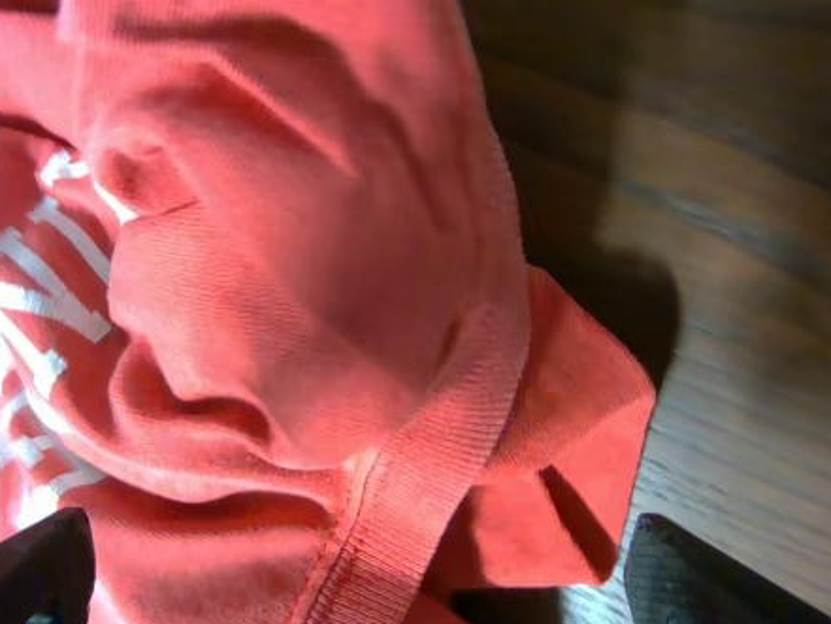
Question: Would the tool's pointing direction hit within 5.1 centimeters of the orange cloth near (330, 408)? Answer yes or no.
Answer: Yes.

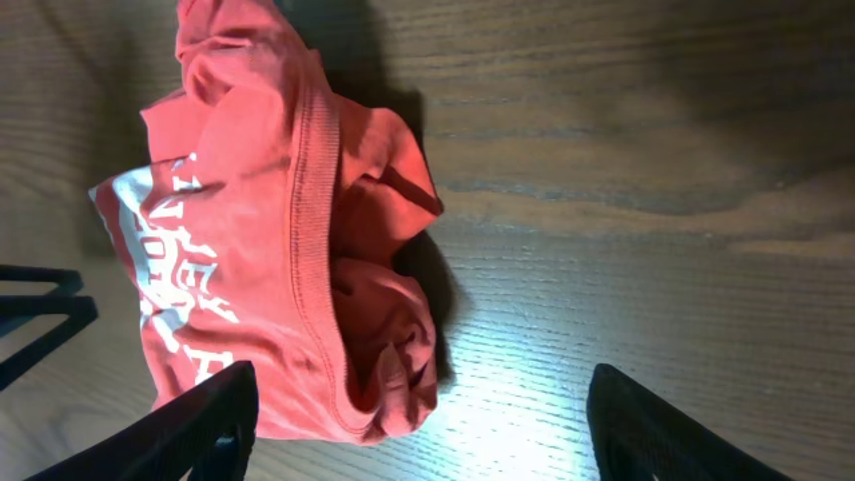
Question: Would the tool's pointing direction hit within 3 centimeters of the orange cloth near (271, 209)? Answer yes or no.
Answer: No.

